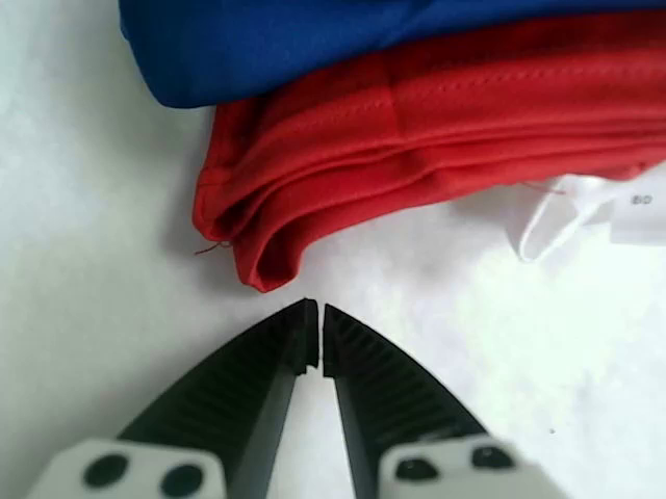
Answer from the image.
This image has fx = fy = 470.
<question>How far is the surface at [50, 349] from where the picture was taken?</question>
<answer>13.3 cm</answer>
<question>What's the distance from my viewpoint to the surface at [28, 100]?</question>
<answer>14.1 cm</answer>
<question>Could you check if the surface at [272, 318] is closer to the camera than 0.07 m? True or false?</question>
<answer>False</answer>
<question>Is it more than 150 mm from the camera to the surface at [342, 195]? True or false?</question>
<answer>False</answer>
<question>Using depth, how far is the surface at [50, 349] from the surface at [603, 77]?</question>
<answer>14.9 cm</answer>
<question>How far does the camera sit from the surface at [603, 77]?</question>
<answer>8.0 cm</answer>
